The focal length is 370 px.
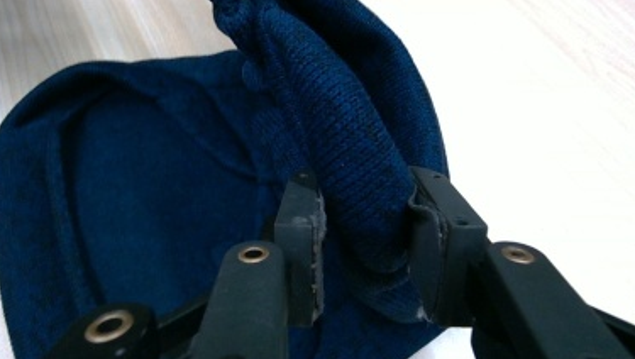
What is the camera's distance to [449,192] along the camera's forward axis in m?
0.088

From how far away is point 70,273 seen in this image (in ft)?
0.559

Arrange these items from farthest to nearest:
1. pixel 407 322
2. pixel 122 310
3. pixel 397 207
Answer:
pixel 407 322, pixel 397 207, pixel 122 310

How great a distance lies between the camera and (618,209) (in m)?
0.219

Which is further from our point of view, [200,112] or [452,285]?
[200,112]

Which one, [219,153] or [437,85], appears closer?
[219,153]

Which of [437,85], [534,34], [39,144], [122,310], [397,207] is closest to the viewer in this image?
[122,310]

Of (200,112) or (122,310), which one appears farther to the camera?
(200,112)

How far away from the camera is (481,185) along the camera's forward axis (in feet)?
0.724

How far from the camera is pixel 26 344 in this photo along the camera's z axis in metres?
0.153

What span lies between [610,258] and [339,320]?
0.164m

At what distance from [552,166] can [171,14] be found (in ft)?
0.924

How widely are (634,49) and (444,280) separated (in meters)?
0.334

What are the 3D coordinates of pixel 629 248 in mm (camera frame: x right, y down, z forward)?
(184, 41, 208)

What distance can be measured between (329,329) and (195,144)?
12.3 centimetres

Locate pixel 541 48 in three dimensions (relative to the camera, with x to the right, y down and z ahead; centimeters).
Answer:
(17.5, -10.3, 27.8)

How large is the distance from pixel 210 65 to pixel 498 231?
19.9 cm

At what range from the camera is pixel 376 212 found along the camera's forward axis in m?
0.092

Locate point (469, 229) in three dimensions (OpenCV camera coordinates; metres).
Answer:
(0.031, 0.010, 0.073)

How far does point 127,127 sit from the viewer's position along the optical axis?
0.699 feet

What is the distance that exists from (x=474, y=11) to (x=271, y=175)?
22.5 cm

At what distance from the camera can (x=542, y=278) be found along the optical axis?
63 millimetres

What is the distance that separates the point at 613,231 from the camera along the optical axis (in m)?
0.212
